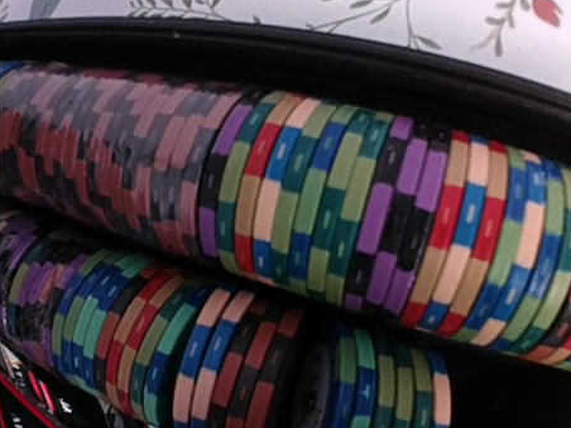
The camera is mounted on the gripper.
Of the spot at pixel (115,6) and the spot at pixel (82,129), which one is farther from the camera? -> the spot at pixel (115,6)
depth from camera for the spot at pixel (459,321)
Roughly is fine. -> roughly 7 centimeters
Which has the larger distance to the camera, the spot at pixel (540,202) or the spot at pixel (68,344)? -> the spot at pixel (68,344)
How far would I have to move to get from the spot at pixel (348,128) to the spot at pixel (459,321) in a straight line? Roughly is fine. -> roughly 4 centimeters
